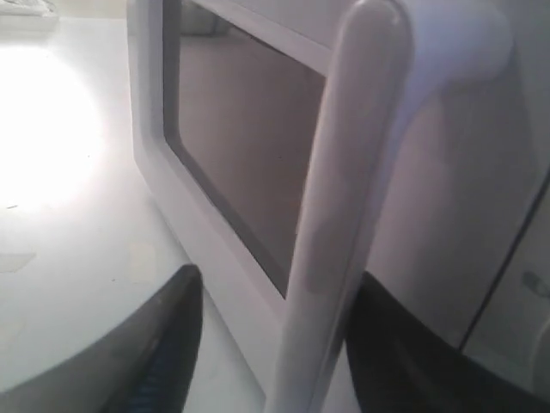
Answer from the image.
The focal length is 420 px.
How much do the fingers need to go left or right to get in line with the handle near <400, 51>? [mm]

23 mm to the right to line up with the handle near <400, 51>.

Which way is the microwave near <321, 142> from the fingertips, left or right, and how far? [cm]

Approximately 1.1 cm to the right.

